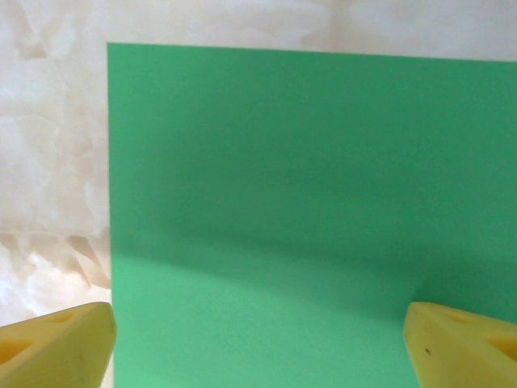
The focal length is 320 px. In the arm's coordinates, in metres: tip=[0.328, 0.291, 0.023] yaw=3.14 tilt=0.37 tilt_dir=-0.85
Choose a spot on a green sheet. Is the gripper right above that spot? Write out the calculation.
Green sheet: at (300, 194)
Spot straight below the gripper: (270, 297)
Offset right in the image ≈ 0.010 m
Offset up in the image ≈ 0.035 m
Image right, in the arm's axes = (cos(yaw), sin(yaw)) = (cos(3.14), sin(3.14)) = (-1.000, 0.002)
Image up, in the arm's axes = (-sin(yaw), cos(yaw)) = (-0.002, -1.000)
Move = offset right × image right + offset up × image up = 0.010 × (-1.000, 0.002) + 0.035 × (-0.002, -1.000) = (-0.010, -0.035) m
Goal = tip + move = (0.328, 0.291) + (-0.010, -0.035) = (0.318, 0.256) m
Distance to move = √((-0.010)² + (-0.035)²) = 0.036 m
Lined up (within 0.02 m)? 0.036 ≥ 0.02, so no
